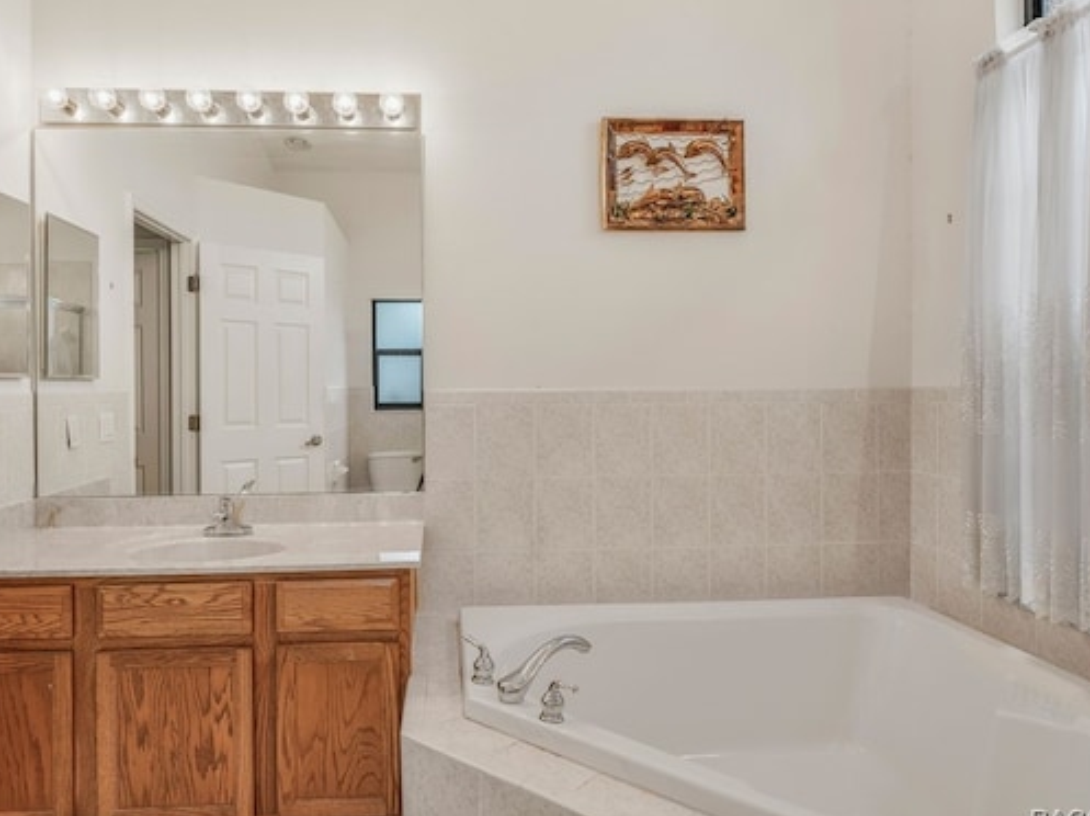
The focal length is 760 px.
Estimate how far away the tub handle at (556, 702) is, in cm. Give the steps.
Edges: (564, 682), (546, 723)
Physical span ≈ 9.4 cm
Span in pixels = √((564 − 546)² + (723 − 682)²) = 45 px
Depth = focal length × physical span ÷ span in pixels = 760 × 9.4 ÷ 45 = 158.8 cm
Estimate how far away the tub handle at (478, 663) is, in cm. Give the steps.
Edges: (471, 636), (482, 686)
Physical span ≈ 11.9 cm
Span in pixels = √((482 − 471)² + (686 − 636)²) = 51 px
Depth = focal length × physical span ÷ span in pixels = 760 × 11.9 ÷ 51 = 177.3 cm
